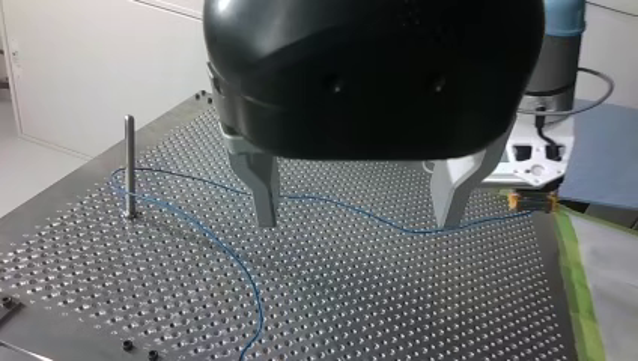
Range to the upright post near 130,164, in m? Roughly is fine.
Depth: 0.61 m.
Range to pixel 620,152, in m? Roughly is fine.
Depth: 1.12 m.
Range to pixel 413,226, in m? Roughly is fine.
Depth: 0.80 m.
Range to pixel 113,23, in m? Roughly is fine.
Depth: 1.53 m.
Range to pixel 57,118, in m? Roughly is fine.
Depth: 1.79 m.
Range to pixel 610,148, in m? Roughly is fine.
Depth: 1.13 m.
